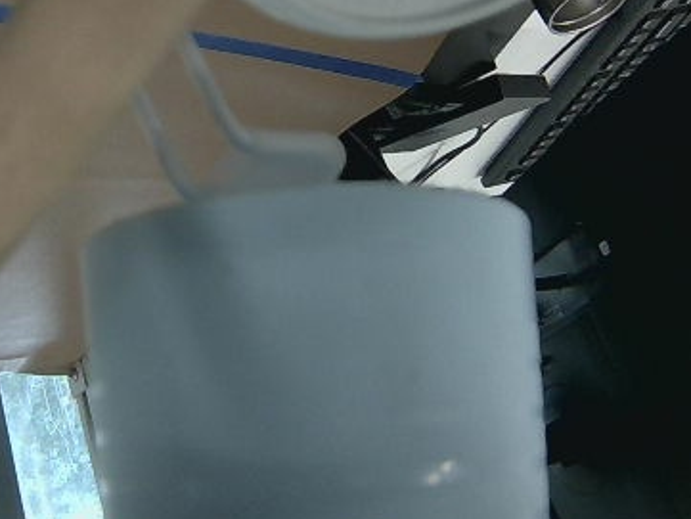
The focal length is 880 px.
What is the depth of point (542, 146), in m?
0.870
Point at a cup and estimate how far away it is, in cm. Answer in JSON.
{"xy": [314, 366], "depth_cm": 9.9}
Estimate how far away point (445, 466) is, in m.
0.101
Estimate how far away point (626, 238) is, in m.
0.505
